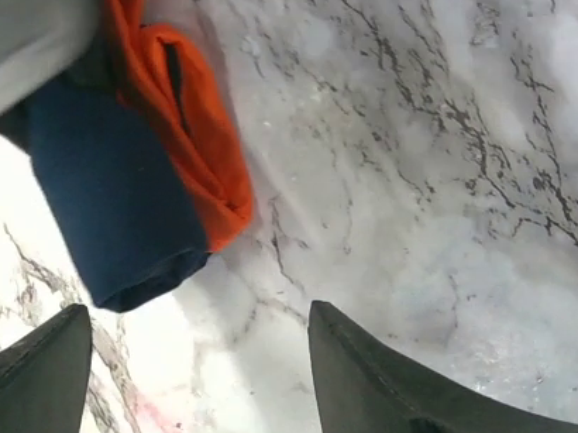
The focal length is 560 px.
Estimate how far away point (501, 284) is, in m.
0.155
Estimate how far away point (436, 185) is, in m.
0.158
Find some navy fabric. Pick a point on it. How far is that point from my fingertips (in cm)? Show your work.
Where the fingertips would meet: at (198, 316), depth ≈ 14.9 cm
Navy fabric: at (121, 205), depth ≈ 15.7 cm
Ahead = object depth - fingertip depth = 15.7 - 14.9 = 0.8 cm
Right of the fingertips ≈ -2.2 cm
Down from the fingertips ≈ -3.0 cm
Total distance = √(ahead² + right² + down²) = √(0.8² + (-2.2)² + (-3.0)²) = 3.8 cm
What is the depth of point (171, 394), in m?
0.236
